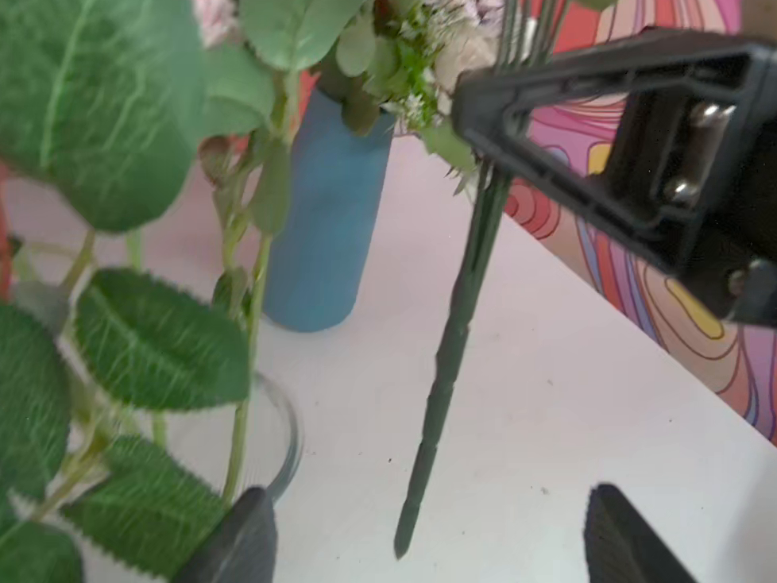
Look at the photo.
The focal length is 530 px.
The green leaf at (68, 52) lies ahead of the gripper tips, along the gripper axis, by 19 mm.
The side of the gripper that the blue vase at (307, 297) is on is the left.
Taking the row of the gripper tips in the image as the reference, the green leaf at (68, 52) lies above it.
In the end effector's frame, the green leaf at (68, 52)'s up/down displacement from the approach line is 73 mm up.
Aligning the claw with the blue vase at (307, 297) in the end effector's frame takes 106 mm left and 188 mm down.
